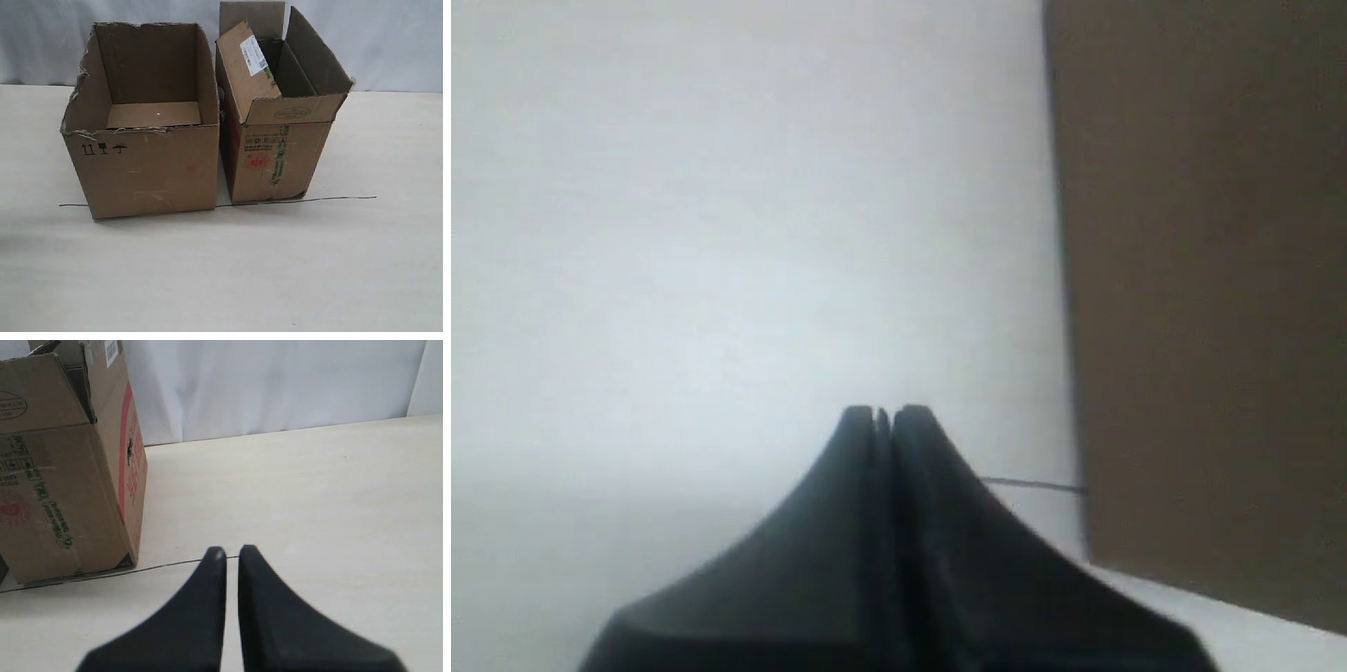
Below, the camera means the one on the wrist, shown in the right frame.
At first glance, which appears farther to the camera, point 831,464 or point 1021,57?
point 1021,57

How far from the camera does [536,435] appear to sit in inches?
11.91

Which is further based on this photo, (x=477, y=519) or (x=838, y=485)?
(x=477, y=519)

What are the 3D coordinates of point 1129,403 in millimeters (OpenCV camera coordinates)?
(98, 42, 292)

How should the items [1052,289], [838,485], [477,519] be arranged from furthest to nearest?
1. [1052,289]
2. [477,519]
3. [838,485]

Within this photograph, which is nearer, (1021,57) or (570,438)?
(570,438)

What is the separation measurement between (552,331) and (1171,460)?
270mm

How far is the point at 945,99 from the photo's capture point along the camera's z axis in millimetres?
396

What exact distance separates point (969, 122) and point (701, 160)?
5.92 inches

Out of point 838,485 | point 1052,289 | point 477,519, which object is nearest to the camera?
point 838,485

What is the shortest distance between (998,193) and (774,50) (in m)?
0.148

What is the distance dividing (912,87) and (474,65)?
0.745ft

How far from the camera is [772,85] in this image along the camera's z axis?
0.379 m

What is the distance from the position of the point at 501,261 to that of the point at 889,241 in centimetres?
18.5

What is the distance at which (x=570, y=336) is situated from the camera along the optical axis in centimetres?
31.8

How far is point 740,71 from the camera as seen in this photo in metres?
0.378

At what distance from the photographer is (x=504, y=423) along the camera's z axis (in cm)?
30.1

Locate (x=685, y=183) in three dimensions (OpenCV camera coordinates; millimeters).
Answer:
(-107, -62, 352)

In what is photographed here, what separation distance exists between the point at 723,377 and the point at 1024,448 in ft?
0.497

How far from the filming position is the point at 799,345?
33.8 cm

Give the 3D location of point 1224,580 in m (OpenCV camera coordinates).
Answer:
(0.105, 0.088, 0.223)

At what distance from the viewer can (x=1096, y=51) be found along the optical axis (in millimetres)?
341

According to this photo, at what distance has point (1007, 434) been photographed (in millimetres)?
345
